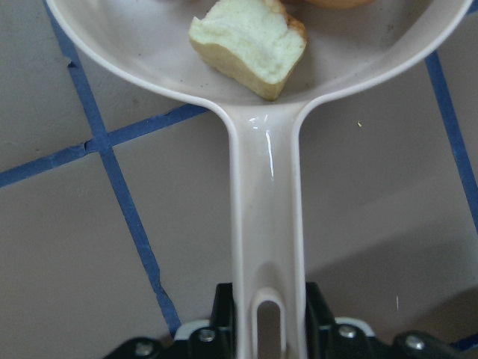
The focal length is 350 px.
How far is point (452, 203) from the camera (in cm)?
26.3
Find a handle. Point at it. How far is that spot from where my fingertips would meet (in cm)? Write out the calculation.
Where the fingertips would meet: pixel (266, 304), depth ≈ 16.0 cm
Handle: pixel (267, 242), depth ≈ 15.8 cm
Forward = object depth - fingertip depth = 15.8 - 16.0 = -0.2 cm
Right of the fingertips ≈ 0.1 cm
Down from the fingertips ≈ -2.9 cm
Distance = √(forward² + right² + down²) = √((-0.2)² + 0.1² + (-2.9)²) = 2.9 cm
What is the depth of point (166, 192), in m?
0.261
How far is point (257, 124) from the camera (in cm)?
16.6
